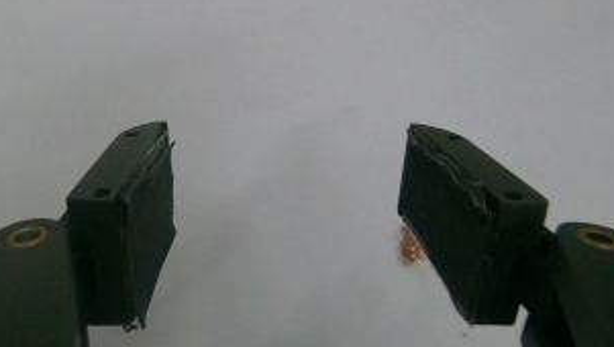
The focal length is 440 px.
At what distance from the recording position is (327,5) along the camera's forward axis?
0.653 ft

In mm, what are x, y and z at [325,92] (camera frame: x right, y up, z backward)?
(7, 32, -177)

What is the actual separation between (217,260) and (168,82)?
0.07 m

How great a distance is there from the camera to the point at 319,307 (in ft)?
0.46

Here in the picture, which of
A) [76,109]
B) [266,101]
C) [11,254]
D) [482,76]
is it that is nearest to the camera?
[11,254]

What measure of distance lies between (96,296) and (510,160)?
0.16m

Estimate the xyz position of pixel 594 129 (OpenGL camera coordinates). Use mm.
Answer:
(125, 19, -207)

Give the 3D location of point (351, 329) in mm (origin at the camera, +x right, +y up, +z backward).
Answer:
(13, -48, -139)

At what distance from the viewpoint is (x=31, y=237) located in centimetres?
7.1

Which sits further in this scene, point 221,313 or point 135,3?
point 135,3

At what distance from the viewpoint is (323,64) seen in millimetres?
183

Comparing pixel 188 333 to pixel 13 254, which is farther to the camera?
pixel 188 333

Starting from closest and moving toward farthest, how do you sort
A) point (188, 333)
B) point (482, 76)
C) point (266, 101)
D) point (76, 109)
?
point (188, 333) < point (76, 109) < point (266, 101) < point (482, 76)

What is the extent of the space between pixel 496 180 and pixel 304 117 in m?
0.09

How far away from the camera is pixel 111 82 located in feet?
0.50

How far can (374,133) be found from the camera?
0.17 m

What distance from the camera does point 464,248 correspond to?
87mm

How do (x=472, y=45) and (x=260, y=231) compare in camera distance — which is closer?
(x=260, y=231)

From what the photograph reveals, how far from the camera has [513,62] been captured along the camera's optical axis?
21.4cm

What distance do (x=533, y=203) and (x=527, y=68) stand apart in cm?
15.8

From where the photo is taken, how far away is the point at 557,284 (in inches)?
2.85

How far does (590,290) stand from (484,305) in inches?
0.81
